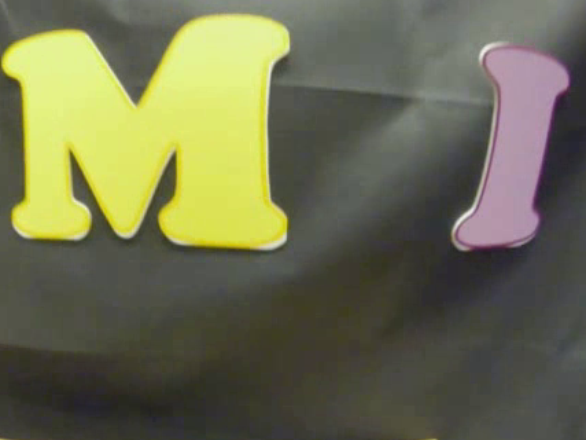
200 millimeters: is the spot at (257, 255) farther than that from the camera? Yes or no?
yes
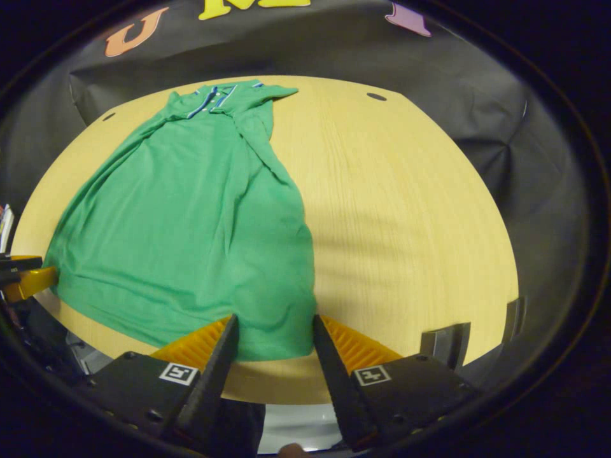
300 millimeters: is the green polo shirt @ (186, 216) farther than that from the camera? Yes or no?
no
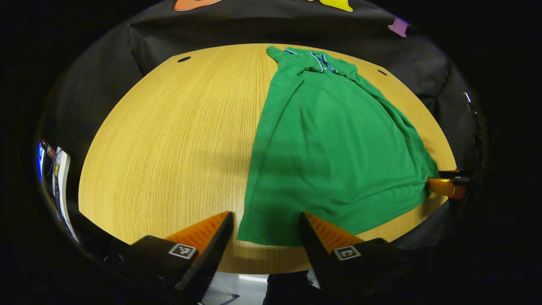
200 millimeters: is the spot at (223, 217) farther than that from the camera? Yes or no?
no
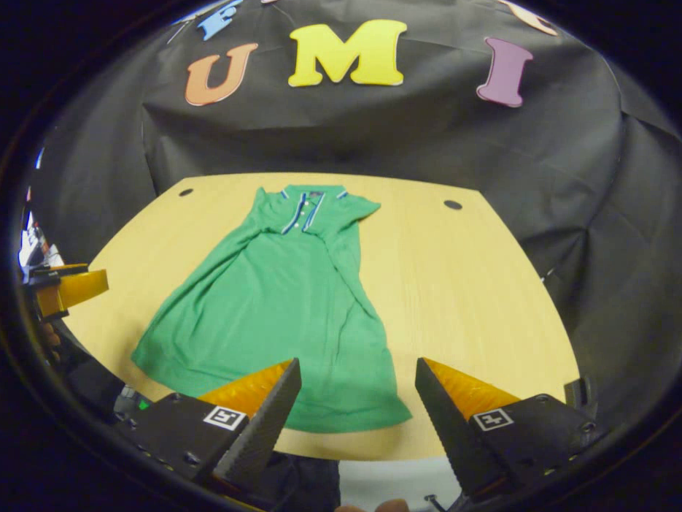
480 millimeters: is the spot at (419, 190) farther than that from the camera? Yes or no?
yes
